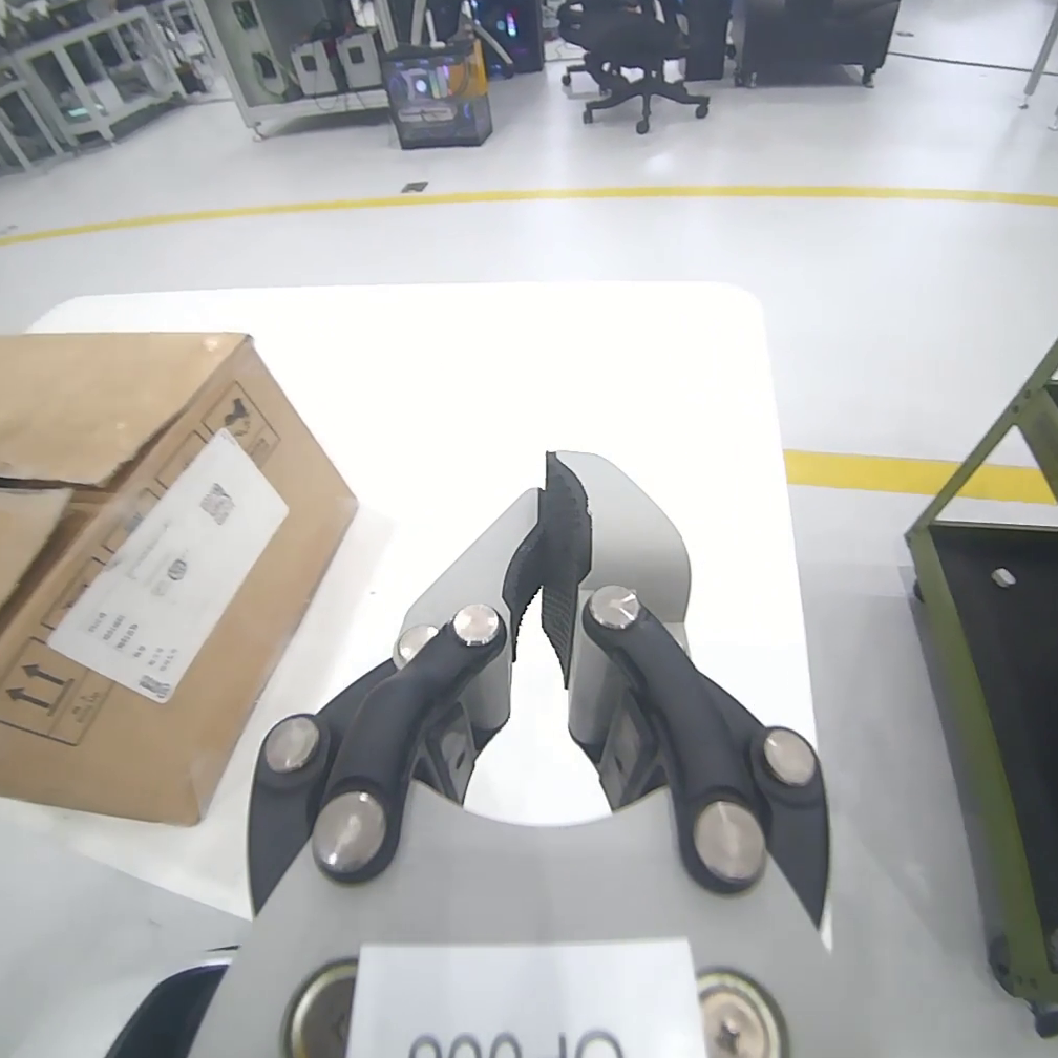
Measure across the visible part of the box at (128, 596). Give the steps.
Physical size ~ 27.3 cm
Opposite edges: (128, 333), (128, 818)
Size in pixels = 818 - 333 = 485 px
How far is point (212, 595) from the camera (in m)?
0.282
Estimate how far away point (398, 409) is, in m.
0.476
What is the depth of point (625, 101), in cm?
257.3
